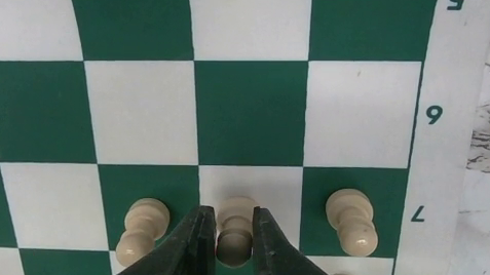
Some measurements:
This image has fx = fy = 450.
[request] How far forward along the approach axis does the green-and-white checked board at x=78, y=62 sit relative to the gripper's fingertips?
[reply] 0.038m
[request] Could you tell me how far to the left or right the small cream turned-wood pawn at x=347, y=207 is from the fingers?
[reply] 0.039m right
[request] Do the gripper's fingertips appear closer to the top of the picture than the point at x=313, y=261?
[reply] yes
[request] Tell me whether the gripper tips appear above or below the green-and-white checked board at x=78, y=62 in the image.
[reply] below
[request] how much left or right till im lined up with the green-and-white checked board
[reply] 0.051m left
